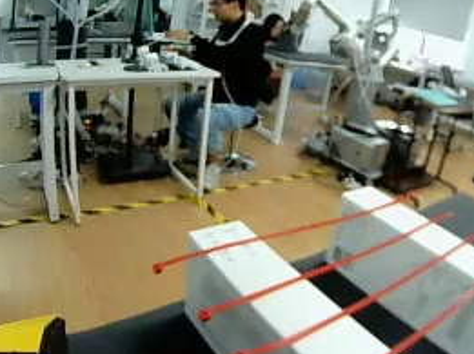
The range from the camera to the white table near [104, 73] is 158.2 centimetres.
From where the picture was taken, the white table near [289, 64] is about 299.7 centimetres away.
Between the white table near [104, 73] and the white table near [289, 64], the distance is 168.2 centimetres.
